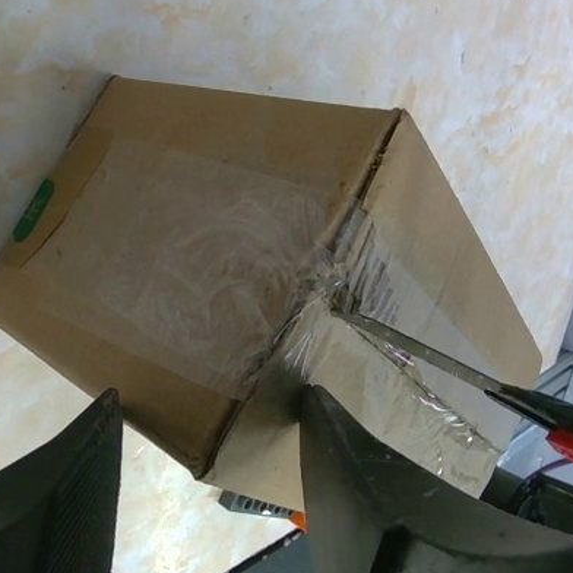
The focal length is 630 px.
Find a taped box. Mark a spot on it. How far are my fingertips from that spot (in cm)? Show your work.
Where the fingertips would meet: at (215, 401), depth ≈ 14.9 cm
Taped box: at (237, 212), depth ≈ 15.1 cm
Ahead = object depth - fingertip depth = 15.1 - 14.9 = 0.2 cm
Right of the fingertips ≈ 0.5 cm
Down from the fingertips ≈ -4.5 cm
Distance = √(ahead² + right² + down²) = √(0.2² + 0.5² + (-4.5)²) = 4.5 cm
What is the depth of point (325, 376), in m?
0.144
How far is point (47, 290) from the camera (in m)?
0.184
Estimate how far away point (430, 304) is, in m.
0.169
